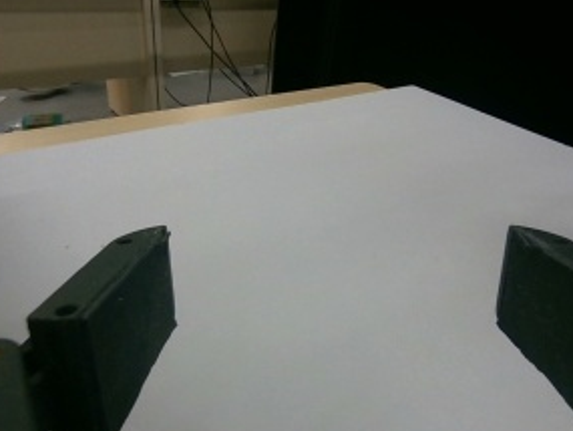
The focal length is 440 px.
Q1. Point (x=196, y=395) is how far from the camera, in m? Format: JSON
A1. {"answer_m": 0.211}

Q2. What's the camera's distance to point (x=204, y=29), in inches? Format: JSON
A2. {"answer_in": 65.9}

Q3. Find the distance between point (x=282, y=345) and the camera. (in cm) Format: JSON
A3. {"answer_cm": 24.1}

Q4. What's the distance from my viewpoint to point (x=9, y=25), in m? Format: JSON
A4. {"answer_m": 1.349}

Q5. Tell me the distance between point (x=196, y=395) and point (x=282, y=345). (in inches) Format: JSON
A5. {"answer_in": 2.1}

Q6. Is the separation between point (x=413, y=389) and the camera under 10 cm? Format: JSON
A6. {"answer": false}

